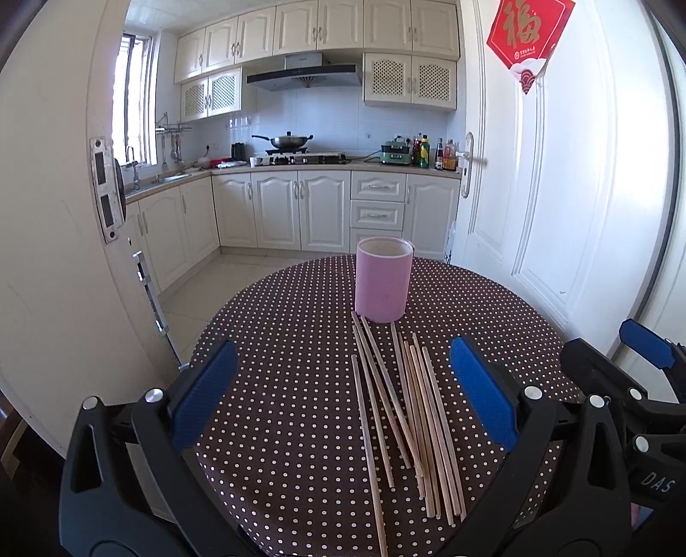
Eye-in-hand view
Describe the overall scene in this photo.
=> A round table with a dotted covering stands in front of a kitchen, with a pink cup and a bunch of thin sticks on it. Behind it are white cabinets, a stove with a pan on it and a range hood. Black gripper arms with blue pads reach in from the bottom.
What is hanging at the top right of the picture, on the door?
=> It is a red decoration with a gold Chinese character on it.
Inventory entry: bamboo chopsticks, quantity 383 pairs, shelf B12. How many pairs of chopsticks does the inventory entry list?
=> The entry lists 383 pairs.
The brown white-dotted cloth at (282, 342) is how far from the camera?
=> Estimated at 329 millimeters.
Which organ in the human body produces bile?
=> The liver
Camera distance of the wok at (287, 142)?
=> I'd say 1910 millimeters.
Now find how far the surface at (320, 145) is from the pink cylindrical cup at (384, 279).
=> 2115 millimeters or so.
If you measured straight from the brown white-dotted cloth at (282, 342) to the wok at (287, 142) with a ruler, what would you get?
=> It's about 1947 millimeters.
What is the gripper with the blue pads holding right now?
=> Nothing
